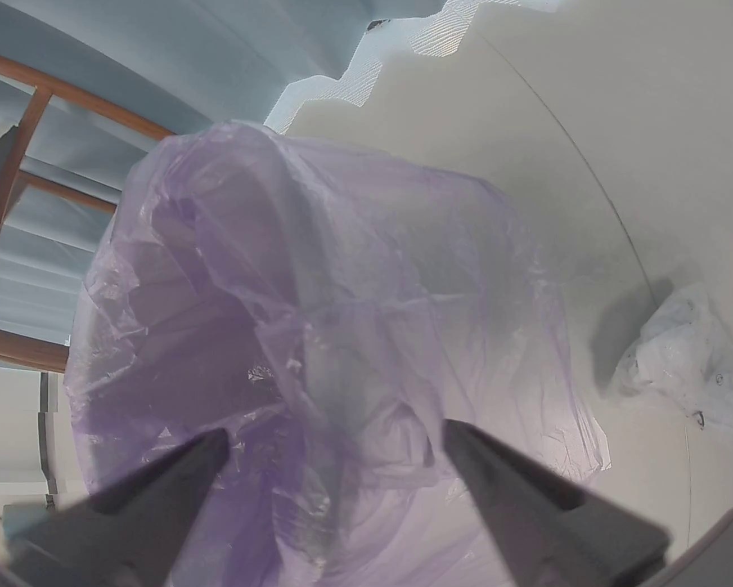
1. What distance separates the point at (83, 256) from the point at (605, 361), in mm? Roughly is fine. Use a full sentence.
A straight line from the point at (83, 256) to the point at (605, 361) would be 1165 mm long.
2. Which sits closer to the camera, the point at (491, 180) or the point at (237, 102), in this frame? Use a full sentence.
Between the point at (491, 180) and the point at (237, 102), the one closer to the camera is the point at (491, 180).
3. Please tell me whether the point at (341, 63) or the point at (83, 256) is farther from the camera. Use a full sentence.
Seen from the camera, of the point at (341, 63) and the point at (83, 256) the further one is the point at (83, 256).
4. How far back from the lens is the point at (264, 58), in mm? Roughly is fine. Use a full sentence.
The distance between the lens and the point at (264, 58) is 404 mm.
